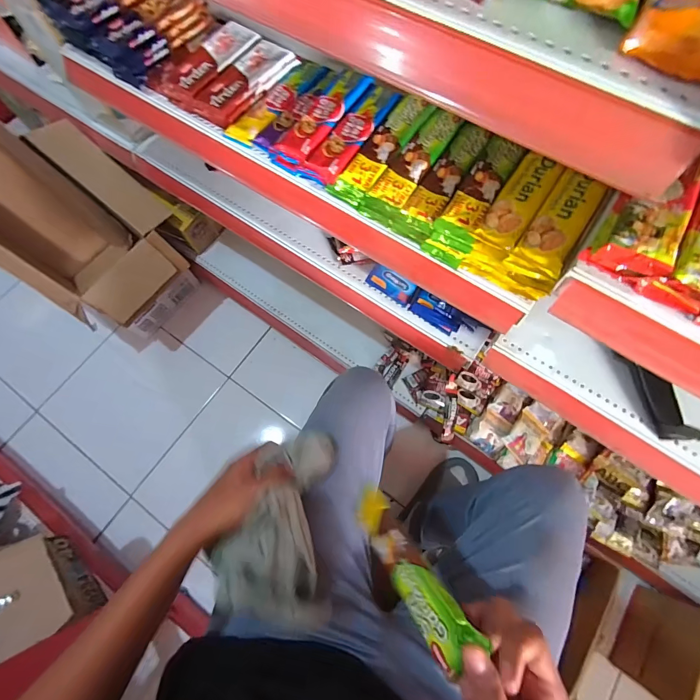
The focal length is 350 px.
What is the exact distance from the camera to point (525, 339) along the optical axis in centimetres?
53.7

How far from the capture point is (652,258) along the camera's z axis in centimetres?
30.1

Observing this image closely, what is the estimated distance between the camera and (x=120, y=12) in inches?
21.05

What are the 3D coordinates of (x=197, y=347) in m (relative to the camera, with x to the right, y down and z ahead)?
(-0.498, -0.008, 1.147)

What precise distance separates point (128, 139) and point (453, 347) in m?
0.864

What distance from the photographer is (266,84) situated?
550mm

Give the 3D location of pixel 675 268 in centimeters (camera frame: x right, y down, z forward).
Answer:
(27.6, -6.9, 29.9)

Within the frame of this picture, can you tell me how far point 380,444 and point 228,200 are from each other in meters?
0.615

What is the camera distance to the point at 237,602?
33.5 cm

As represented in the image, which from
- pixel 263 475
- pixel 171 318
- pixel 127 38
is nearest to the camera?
pixel 263 475

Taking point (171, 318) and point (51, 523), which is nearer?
point (51, 523)

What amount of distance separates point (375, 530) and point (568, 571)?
0.273 m

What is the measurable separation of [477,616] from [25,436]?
1.329 m

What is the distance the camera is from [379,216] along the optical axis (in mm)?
469

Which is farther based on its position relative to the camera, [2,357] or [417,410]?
[2,357]

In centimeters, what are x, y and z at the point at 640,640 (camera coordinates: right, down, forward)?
(64.6, 64.6, 78.2)

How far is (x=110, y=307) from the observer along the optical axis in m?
0.870

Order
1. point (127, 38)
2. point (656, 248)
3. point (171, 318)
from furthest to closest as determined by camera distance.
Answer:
point (171, 318) → point (127, 38) → point (656, 248)

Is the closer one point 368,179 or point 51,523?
point 368,179

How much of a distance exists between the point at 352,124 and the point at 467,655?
58.8 cm

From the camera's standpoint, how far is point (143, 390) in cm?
110.9

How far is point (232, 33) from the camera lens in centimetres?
57.0

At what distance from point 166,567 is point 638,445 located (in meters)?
0.610
